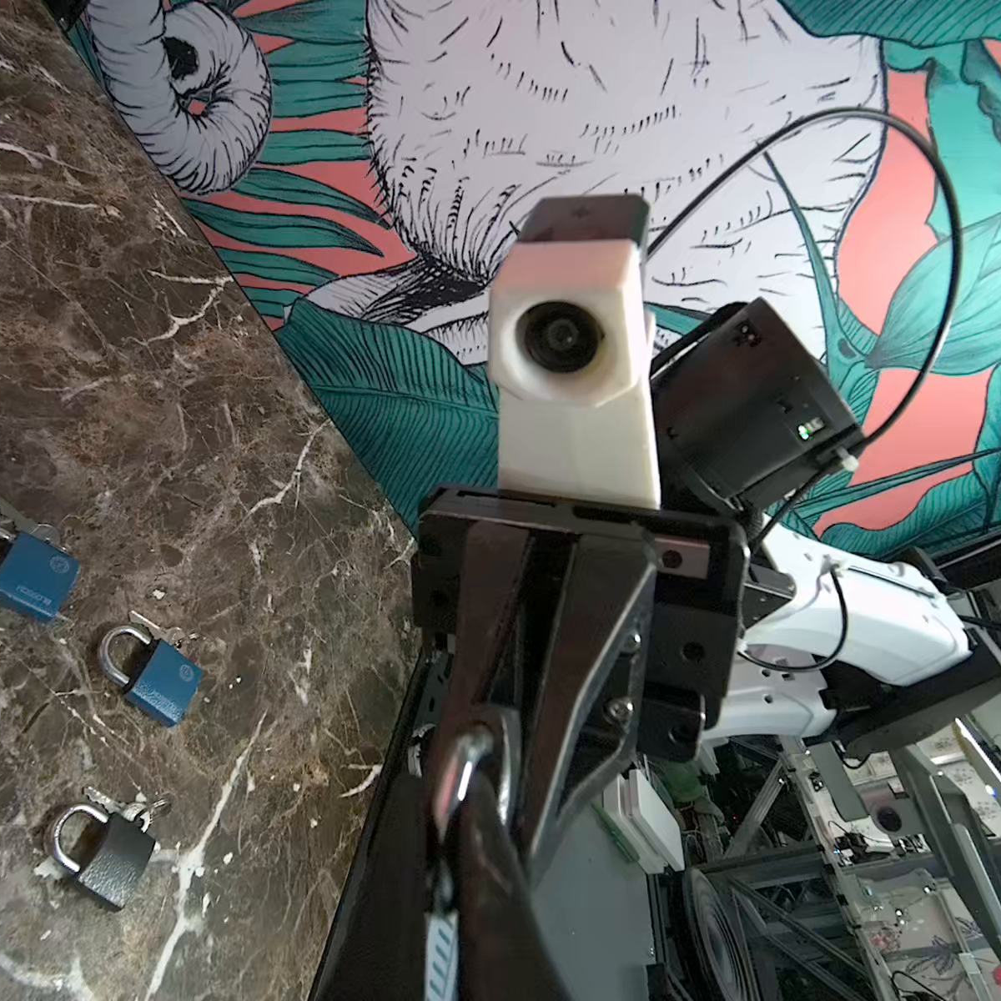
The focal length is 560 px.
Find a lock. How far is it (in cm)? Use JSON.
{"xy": [118, 863], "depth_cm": 28.0}
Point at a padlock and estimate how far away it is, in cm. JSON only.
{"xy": [29, 586], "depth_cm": 29.9}
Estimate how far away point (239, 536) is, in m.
0.46
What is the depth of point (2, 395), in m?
0.34
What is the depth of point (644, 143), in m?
0.55
